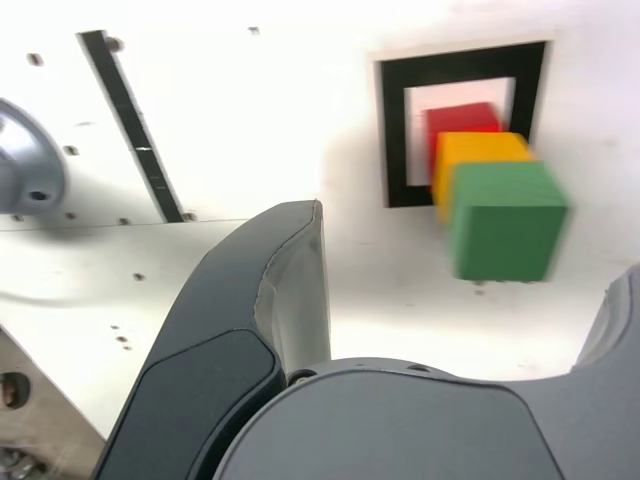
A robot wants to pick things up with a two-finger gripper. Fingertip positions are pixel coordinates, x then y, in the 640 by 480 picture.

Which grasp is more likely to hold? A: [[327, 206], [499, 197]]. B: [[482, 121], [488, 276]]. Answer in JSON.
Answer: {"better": "B", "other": "finger_hits_object"}

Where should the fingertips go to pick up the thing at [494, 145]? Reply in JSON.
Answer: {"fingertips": [[404, 207], [588, 196]]}

